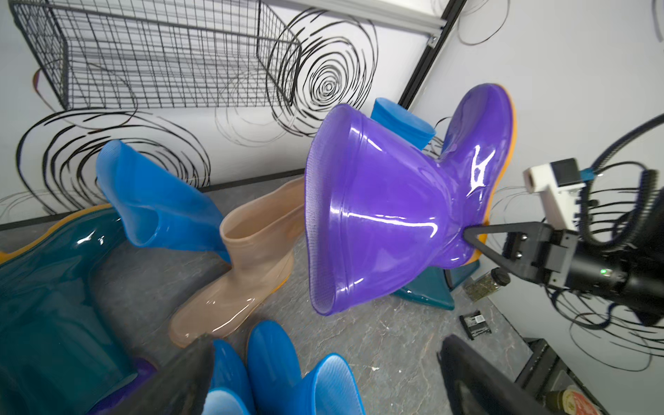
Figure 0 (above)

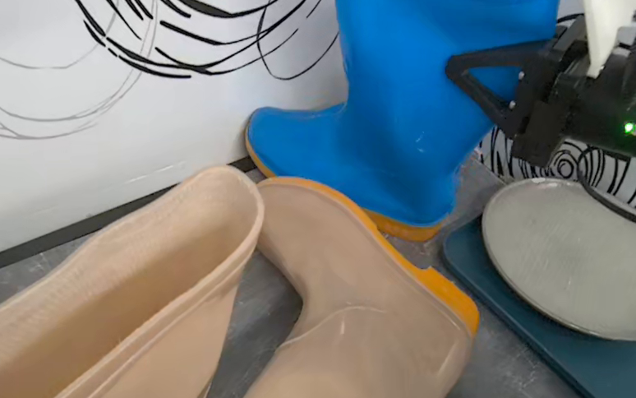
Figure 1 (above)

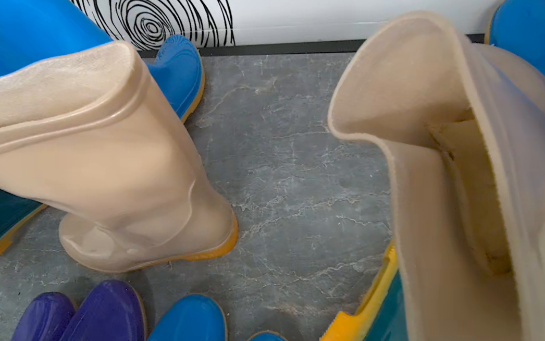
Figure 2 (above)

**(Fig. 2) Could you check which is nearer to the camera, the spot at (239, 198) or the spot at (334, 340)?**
spot at (334, 340)

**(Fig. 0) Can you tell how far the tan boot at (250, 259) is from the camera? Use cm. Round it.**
30

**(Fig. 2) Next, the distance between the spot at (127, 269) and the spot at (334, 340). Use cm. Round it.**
26

